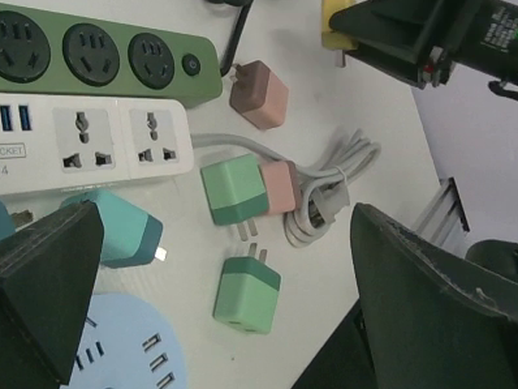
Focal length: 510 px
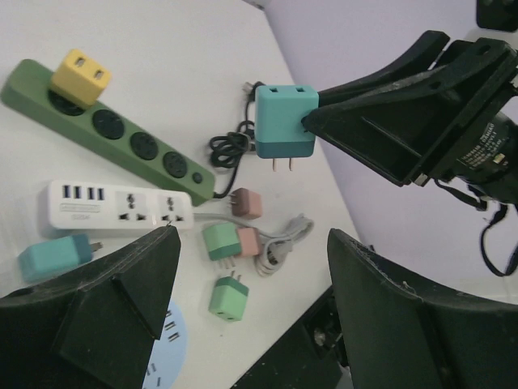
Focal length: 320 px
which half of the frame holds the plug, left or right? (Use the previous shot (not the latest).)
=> left
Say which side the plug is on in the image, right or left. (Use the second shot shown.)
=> left
